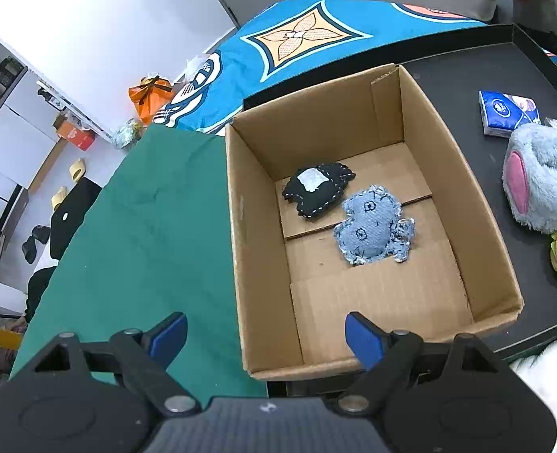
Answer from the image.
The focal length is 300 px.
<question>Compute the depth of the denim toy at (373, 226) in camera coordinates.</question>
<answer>I'd estimate 21.1 centimeters.</answer>
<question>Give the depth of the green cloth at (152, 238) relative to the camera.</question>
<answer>About 34.7 centimeters from the camera.</answer>
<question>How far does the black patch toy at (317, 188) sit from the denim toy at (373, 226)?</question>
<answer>My estimate is 5.7 centimeters.</answer>
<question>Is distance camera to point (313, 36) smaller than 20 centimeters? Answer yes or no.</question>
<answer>No</answer>
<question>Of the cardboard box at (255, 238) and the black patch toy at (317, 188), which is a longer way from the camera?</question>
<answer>The black patch toy is farther.</answer>
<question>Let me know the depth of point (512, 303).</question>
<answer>Close to 10.7 centimeters.</answer>
